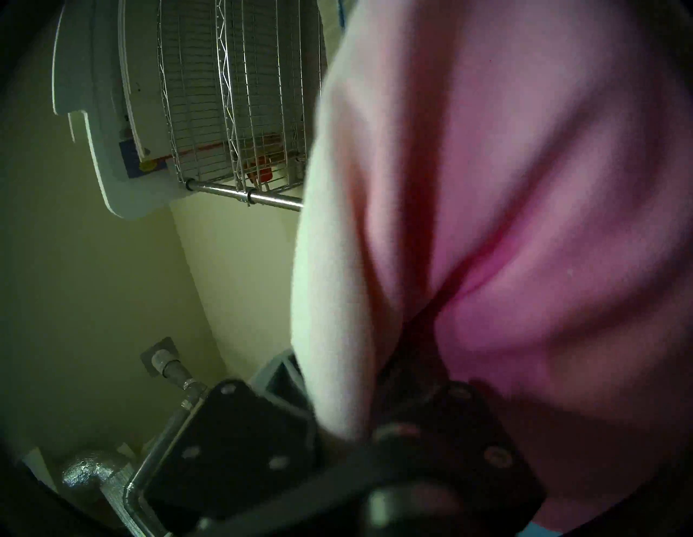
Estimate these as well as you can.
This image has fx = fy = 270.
[request] Camera distance of pixel x=136, y=295?
[a] 3.410 m
[b] 1.700 m
[reply] b
[request] Is the camera more than 0.2 m away from pixel x=371, y=245?
[a] No
[b] Yes
[reply] a
[request] Pixel x=288, y=85 and pixel x=107, y=138: which is further from the camera?
[a] pixel x=107, y=138
[b] pixel x=288, y=85
[reply] b
[request] Find the distance between pixel x=140, y=307 and the camera.
[a] 1.738 m
[b] 3.118 m
[c] 0.968 m
[d] 5.595 m
[reply] a
